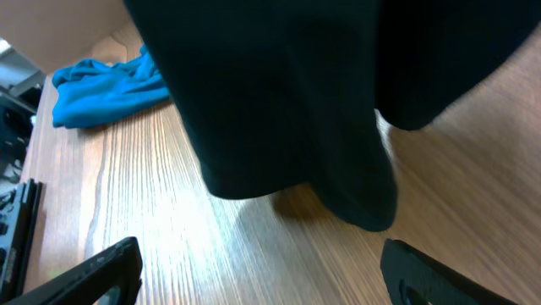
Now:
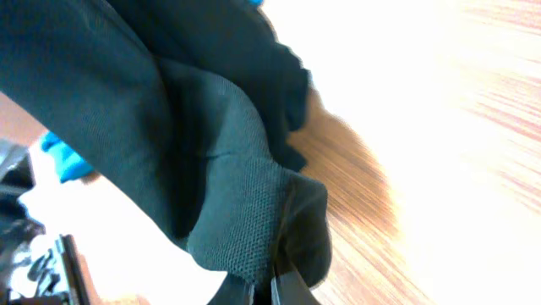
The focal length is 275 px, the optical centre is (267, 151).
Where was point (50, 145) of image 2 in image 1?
[62, 81]
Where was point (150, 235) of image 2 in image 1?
[119, 225]
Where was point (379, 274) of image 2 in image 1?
out of view
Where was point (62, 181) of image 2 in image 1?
[55, 125]
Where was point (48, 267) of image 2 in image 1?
[2, 212]
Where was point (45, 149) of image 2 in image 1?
[56, 84]
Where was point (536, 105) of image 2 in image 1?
out of view
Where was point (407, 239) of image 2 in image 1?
out of view
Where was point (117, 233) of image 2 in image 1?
[87, 205]
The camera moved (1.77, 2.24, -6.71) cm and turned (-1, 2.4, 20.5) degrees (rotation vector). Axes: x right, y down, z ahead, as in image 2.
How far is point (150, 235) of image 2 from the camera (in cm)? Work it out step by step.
In image 1: (119, 225)
Lens distortion: small
Corrected for the turn = (119, 225) rotated by (1, -2.4, -20.5) degrees = (140, 271)
Parallax in y = 271 − 235 = 36 px
Pixels from centre = 271 − 151 = 120 px
Depth = (focal length × move down − pixels from centre × move ahead) ÷ parallax = (275 × 2.24 − 120 × (-6.71)) ÷ 36 = (616 − (-805.2)) ÷ 36 = 1421.2 ÷ 36 = 39.5 cm
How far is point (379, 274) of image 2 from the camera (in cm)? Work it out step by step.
In image 1: out of view, so can't triangulate
Depth ≈ 24.4 cm
